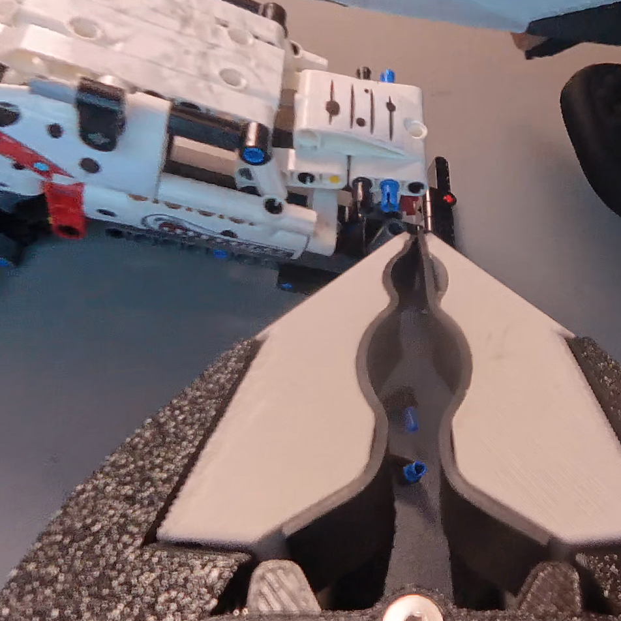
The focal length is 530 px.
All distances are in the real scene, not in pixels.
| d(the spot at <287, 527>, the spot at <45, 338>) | 146 mm |
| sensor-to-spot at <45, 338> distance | 190 mm |
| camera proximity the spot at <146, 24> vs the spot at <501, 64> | The spot at <146, 24> |
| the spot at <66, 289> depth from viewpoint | 198 mm |
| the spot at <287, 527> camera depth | 68 mm |
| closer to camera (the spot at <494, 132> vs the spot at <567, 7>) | The spot at <567, 7> |
